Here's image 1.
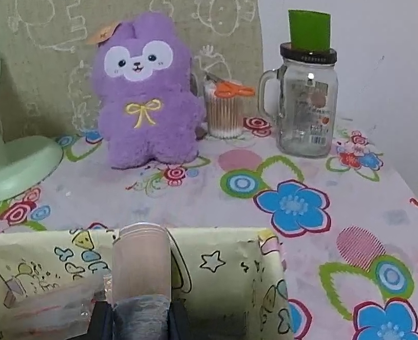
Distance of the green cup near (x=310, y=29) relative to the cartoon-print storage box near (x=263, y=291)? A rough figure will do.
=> 31 centimetres
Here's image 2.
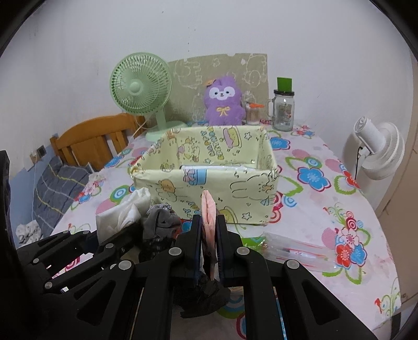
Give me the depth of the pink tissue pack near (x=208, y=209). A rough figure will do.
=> 12 centimetres
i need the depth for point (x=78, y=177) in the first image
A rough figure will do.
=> 40 centimetres
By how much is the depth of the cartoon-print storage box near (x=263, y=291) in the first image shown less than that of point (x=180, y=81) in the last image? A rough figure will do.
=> 43 centimetres
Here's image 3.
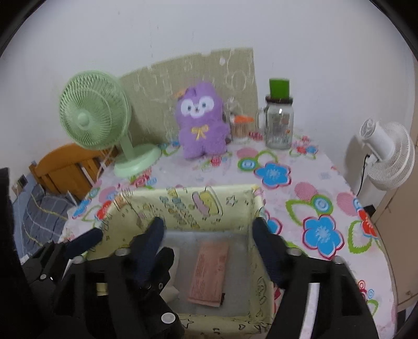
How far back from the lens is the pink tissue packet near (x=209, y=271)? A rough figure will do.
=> 18 centimetres
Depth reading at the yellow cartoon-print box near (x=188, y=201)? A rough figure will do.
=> 20 centimetres
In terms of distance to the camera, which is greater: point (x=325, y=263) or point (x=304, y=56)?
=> point (x=304, y=56)
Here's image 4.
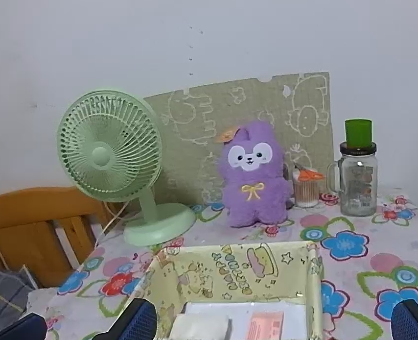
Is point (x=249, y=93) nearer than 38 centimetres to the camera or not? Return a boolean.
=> false
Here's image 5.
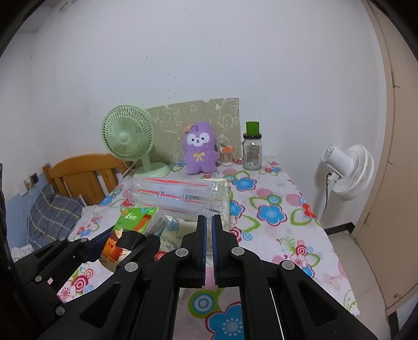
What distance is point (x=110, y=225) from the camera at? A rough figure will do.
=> 40 centimetres
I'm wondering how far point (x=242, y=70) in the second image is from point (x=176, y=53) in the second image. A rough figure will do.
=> 27 centimetres
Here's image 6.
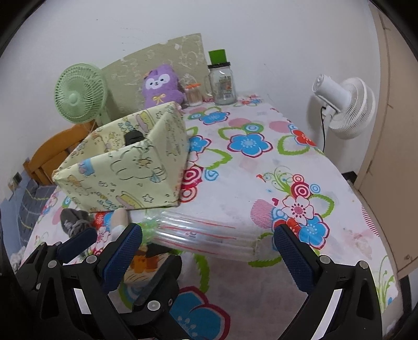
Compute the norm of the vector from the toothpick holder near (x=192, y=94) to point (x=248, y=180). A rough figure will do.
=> 43 centimetres
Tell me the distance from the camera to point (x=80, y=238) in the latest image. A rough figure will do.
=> 12 centimetres
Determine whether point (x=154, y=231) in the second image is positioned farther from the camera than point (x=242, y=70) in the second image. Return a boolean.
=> false
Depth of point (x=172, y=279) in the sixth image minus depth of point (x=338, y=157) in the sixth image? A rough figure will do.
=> -72 centimetres
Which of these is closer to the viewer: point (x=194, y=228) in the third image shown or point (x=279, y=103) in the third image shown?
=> point (x=194, y=228) in the third image shown
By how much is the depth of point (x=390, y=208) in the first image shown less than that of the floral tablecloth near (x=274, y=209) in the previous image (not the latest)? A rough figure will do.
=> 8 centimetres
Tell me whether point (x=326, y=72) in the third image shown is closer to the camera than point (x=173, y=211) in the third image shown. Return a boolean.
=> false
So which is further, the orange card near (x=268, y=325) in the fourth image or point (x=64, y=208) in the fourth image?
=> point (x=64, y=208) in the fourth image
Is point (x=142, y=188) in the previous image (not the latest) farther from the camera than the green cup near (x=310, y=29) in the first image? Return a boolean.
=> false
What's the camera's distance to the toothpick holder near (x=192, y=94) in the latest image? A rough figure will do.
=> 50 centimetres
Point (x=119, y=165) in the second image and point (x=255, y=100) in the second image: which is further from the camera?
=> point (x=255, y=100) in the second image
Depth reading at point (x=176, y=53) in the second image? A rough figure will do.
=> 49 centimetres
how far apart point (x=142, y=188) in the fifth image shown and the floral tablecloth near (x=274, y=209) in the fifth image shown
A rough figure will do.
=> 36 centimetres
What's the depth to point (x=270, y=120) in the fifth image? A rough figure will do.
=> 66 centimetres
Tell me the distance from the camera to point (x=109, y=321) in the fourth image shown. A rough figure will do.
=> 40 centimetres
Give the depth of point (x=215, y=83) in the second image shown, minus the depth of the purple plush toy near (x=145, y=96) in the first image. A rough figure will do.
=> 14 centimetres
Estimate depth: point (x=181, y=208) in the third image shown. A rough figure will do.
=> 21 centimetres
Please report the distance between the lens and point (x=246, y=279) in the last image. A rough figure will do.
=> 12 centimetres
